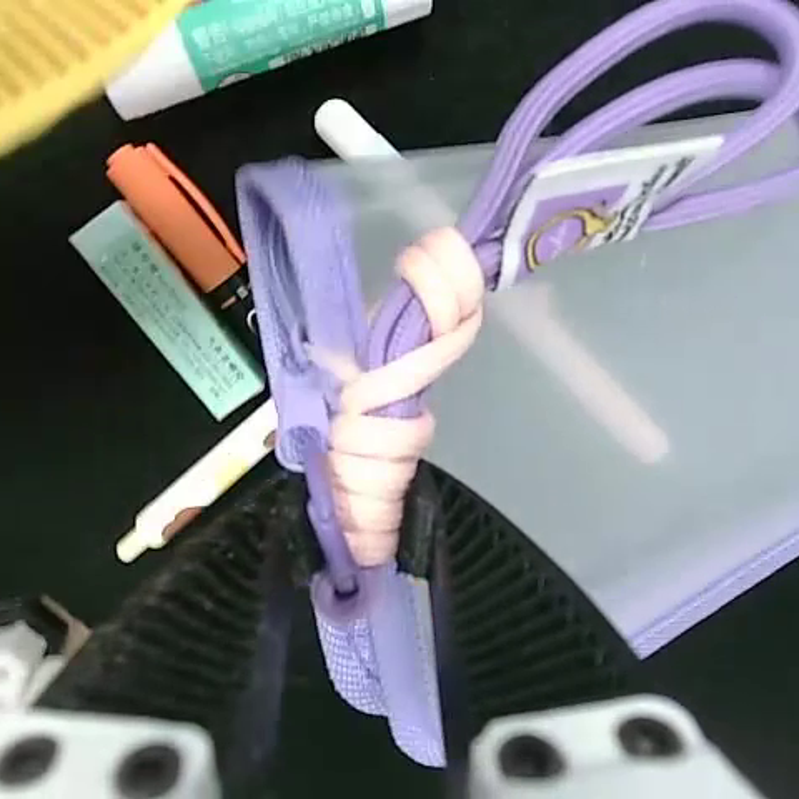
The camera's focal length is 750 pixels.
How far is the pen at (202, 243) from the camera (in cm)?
19.4
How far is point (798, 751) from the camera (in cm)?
28.4
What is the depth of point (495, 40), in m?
0.207
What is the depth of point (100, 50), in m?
0.109
